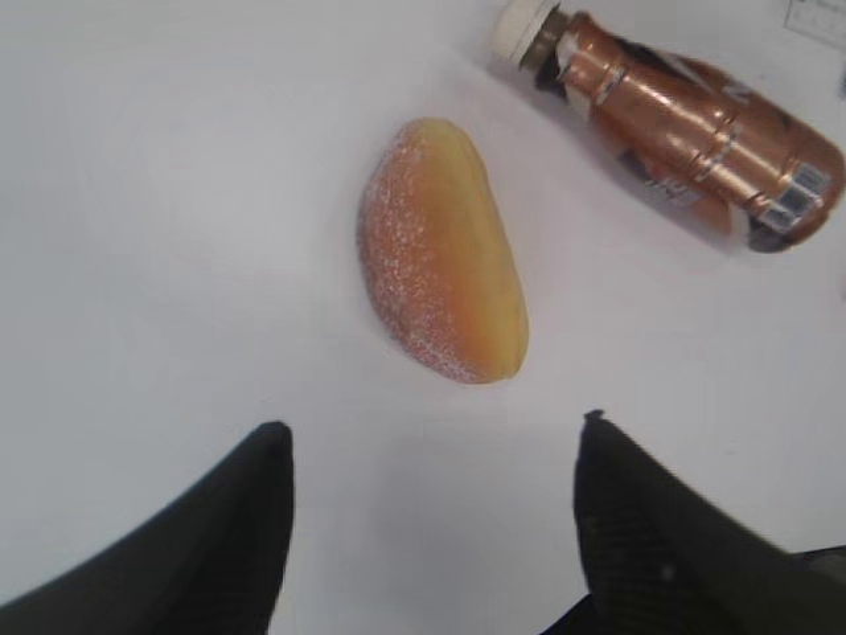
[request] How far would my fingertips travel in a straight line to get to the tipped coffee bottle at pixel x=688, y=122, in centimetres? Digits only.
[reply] 21.4
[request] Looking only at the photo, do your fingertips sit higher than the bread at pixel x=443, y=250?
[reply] no
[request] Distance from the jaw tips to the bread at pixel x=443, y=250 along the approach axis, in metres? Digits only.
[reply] 0.139
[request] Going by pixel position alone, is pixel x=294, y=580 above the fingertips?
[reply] no
